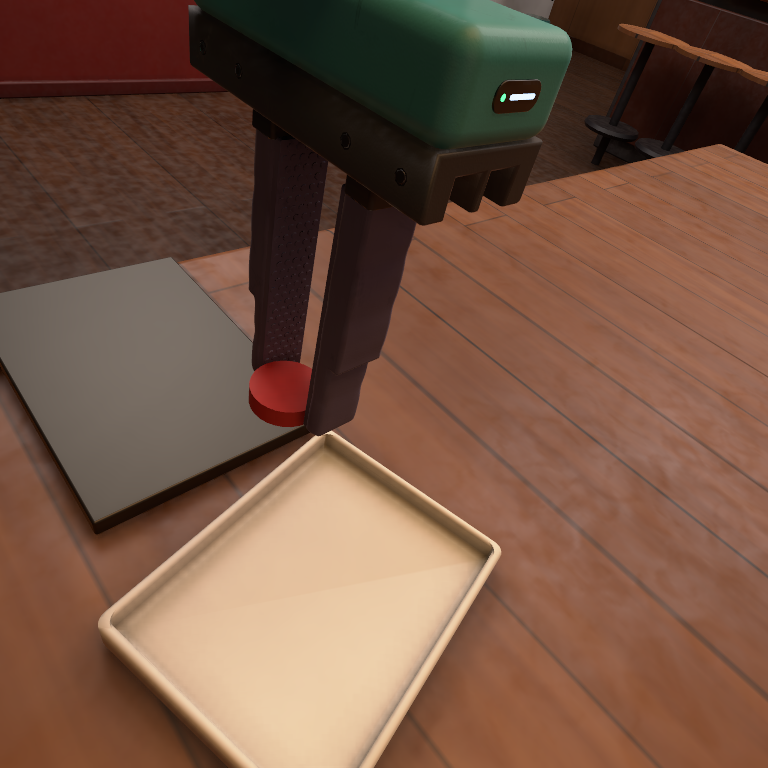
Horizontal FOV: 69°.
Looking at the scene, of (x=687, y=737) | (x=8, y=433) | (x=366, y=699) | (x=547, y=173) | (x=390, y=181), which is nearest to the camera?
(x=390, y=181)

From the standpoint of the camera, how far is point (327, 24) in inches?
5.92

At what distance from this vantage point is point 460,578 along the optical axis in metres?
0.378

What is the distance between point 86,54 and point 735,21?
133.01 inches

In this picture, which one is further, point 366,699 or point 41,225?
point 41,225

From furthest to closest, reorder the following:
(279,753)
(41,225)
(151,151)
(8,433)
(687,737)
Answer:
(151,151), (41,225), (8,433), (687,737), (279,753)

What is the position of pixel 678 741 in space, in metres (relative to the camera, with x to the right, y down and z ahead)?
(0.177, 0.215, 0.335)

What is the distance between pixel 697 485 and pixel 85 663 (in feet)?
1.611

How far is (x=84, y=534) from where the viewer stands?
0.353m

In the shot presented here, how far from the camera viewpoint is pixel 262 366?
0.275 metres

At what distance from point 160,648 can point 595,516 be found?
33.0 centimetres

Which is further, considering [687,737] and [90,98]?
[90,98]

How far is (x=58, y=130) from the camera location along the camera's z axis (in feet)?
7.840

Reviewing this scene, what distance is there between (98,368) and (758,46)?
3.871m

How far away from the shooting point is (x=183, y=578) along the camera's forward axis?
1.114 ft

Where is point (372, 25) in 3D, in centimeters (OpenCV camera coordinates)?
(-0.3, -9.0, 13.9)

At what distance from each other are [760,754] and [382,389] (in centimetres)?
36.2

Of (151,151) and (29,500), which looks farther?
(151,151)

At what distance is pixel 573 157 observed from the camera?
142.19 inches

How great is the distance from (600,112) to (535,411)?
502.8 centimetres

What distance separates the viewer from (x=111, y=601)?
0.327 meters

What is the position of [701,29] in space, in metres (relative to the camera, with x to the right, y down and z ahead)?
(1.808, -2.018, 3.173)

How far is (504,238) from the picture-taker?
2.605 ft
